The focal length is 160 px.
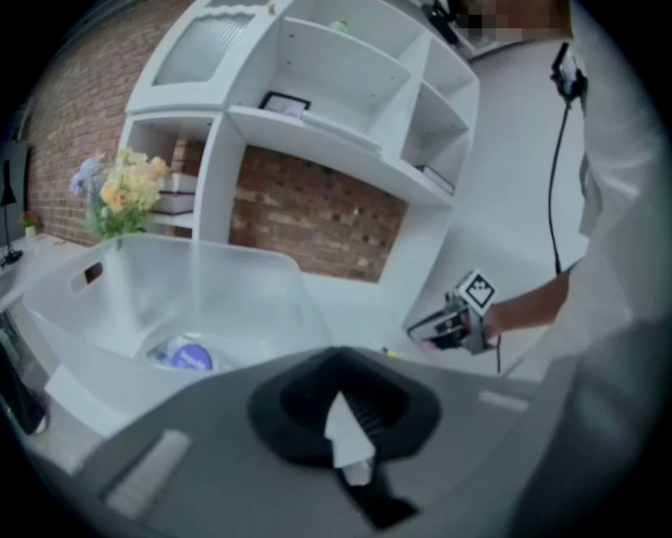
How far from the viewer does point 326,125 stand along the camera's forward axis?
0.845 ft

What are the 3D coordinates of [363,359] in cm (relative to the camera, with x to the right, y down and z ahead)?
(1.6, 5.4, 8.7)

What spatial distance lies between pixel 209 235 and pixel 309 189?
1.332 ft

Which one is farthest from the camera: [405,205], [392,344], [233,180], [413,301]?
[405,205]

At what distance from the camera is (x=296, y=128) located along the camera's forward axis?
27.0 cm

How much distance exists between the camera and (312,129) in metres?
0.267

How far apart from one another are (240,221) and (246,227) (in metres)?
0.033

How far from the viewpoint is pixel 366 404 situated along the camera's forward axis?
2.93 inches

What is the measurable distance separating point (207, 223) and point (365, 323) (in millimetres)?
597

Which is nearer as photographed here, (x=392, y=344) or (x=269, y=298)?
(x=269, y=298)

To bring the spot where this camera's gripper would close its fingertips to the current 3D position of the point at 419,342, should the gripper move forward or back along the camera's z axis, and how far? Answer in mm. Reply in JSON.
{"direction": "forward", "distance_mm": 179}

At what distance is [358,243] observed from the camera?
2.458 feet

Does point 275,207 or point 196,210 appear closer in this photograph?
point 196,210

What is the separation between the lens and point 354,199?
2.150ft

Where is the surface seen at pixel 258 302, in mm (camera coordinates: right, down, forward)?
(-167, 68, 313)

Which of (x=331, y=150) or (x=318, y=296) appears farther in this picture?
(x=318, y=296)

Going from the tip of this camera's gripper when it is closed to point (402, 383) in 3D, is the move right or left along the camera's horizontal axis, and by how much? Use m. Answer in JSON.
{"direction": "right", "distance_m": 0.019}

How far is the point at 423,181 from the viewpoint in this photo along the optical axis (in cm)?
38.4

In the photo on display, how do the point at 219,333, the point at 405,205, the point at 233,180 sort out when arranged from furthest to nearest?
1. the point at 405,205
2. the point at 233,180
3. the point at 219,333

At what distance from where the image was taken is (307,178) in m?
0.567

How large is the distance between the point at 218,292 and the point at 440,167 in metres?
0.815

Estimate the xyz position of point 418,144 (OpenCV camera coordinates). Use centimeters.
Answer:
(36.8, -57.3, 56.0)

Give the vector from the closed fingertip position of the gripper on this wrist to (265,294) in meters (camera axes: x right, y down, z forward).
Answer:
(-0.159, -0.002, 0.201)

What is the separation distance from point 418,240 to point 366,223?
0.247 m

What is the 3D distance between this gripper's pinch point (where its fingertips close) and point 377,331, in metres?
0.495

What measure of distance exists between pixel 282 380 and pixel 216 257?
30.0 cm

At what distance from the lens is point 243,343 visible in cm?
32.3
